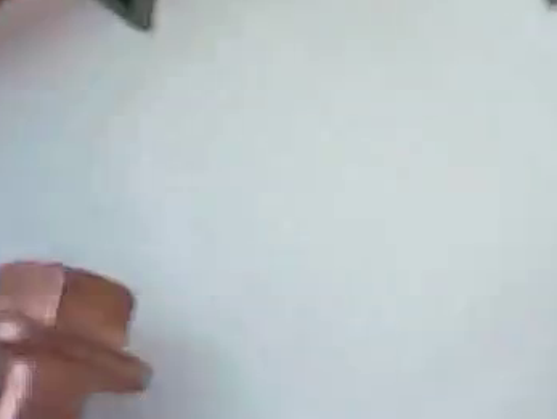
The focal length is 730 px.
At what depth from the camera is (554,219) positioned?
0.651 feet

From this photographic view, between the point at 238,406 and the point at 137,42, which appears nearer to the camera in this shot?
the point at 137,42

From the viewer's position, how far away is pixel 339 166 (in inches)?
7.43

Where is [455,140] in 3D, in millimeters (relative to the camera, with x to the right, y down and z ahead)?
(45, -17, 184)

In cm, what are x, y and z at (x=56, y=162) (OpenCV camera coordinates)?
(-5.7, -1.2, 18.7)

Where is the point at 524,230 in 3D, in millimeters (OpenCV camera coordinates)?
(67, 5, 200)

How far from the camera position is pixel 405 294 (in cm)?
21.3

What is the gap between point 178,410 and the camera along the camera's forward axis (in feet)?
0.781

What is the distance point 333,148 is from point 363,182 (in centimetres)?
1.3

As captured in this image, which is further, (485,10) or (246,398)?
(246,398)

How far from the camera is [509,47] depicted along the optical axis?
0.170 m

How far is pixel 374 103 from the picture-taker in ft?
0.585

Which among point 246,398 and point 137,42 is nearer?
point 137,42

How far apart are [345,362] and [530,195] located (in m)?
0.076

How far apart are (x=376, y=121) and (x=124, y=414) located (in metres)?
0.127

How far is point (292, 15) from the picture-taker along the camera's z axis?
16.5 cm

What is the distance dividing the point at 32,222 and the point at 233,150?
59mm

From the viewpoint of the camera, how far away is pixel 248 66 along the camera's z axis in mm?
173

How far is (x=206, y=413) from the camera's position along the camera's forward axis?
0.239m

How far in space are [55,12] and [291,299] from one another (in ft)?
0.336

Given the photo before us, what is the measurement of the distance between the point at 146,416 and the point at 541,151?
0.475 feet
